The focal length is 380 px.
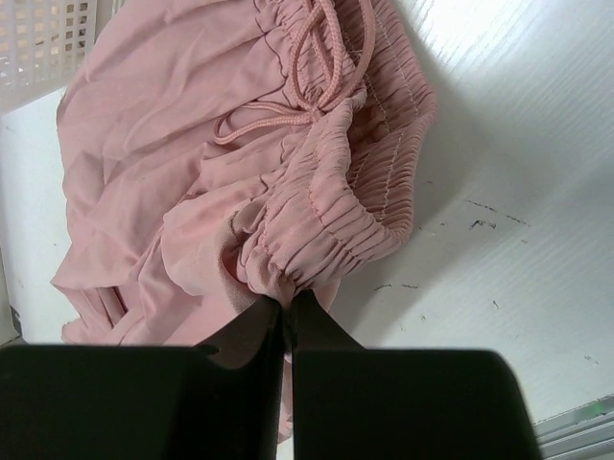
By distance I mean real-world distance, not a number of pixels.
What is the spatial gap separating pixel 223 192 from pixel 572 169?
190 millimetres

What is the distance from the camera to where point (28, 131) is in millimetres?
467

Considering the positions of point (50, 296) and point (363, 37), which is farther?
point (50, 296)

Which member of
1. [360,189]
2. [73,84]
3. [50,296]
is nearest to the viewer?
[360,189]

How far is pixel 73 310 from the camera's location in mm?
643

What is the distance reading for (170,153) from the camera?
0.912 ft

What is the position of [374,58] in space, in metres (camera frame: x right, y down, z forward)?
(0.035, -0.093, 0.196)

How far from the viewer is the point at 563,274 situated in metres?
0.209

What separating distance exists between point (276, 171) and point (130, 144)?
0.436 feet

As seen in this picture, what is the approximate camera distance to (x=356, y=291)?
294 millimetres

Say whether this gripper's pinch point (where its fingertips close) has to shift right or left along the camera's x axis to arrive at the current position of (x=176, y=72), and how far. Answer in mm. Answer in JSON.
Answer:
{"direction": "left", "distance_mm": 80}

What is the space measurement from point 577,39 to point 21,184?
0.658m

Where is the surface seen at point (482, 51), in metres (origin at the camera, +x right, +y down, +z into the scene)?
(0.087, -0.092, 0.186)

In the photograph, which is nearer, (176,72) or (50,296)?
(176,72)

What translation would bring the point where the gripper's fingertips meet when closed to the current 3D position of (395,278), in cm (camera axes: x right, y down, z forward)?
(7.0, 1.4, 12.0)

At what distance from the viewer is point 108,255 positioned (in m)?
0.361

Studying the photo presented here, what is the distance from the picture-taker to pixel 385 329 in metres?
0.294

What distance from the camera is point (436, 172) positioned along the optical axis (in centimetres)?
22.3

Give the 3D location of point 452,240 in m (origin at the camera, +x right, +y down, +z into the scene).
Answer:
(0.091, 0.003, 0.235)

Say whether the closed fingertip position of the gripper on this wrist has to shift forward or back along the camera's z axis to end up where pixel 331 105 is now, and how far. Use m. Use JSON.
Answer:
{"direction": "forward", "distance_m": 0.038}

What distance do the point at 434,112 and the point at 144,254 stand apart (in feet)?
0.861

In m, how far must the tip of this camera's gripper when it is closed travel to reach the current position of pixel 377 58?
0.126

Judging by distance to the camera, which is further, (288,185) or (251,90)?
(251,90)

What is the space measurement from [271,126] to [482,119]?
11.9 centimetres

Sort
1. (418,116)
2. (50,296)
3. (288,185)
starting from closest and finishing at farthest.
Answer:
1. (288,185)
2. (418,116)
3. (50,296)

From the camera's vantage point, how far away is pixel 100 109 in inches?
11.03

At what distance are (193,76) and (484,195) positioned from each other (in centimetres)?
19.5
